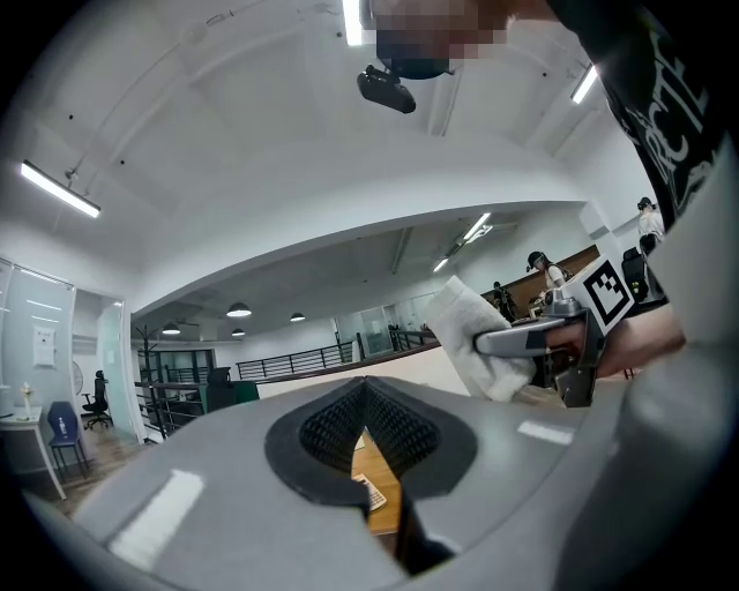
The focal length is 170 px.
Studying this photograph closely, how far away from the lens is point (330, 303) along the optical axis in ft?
23.899

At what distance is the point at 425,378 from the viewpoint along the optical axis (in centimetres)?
122.2

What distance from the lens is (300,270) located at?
511.7 cm

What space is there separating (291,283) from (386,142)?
5052mm

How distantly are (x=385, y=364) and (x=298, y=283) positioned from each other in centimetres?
537.7

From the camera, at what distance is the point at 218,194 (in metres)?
1.731

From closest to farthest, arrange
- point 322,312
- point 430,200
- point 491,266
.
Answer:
point 430,200
point 491,266
point 322,312

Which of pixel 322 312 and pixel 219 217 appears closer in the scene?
pixel 219 217

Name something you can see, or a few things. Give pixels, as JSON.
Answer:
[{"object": "cloth", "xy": [470, 335]}]

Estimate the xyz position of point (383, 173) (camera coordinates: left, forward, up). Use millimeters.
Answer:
(-163, 1709, 1349)

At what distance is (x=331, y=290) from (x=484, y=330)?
709.5 cm

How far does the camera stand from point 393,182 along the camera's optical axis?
1.680 metres

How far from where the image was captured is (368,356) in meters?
7.769

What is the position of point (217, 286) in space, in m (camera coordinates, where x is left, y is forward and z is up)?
(4.602, 4.316, 0.238)

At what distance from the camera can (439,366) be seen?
4.040ft

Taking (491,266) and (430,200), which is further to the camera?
(491,266)

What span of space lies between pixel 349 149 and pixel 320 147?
0.399m

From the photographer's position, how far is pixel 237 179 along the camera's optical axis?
1764 mm
